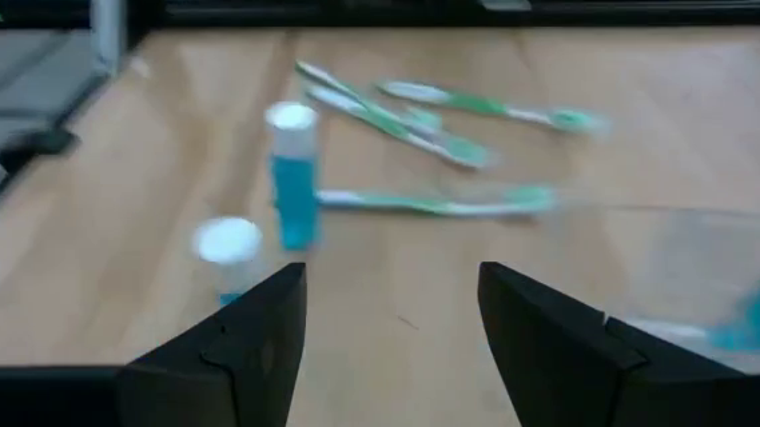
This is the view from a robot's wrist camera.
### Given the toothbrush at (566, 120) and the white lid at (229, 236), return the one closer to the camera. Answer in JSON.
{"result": "white lid"}

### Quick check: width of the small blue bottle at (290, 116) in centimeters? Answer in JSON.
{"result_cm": 2.3}

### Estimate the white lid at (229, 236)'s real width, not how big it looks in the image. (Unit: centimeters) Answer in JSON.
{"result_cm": 2.5}

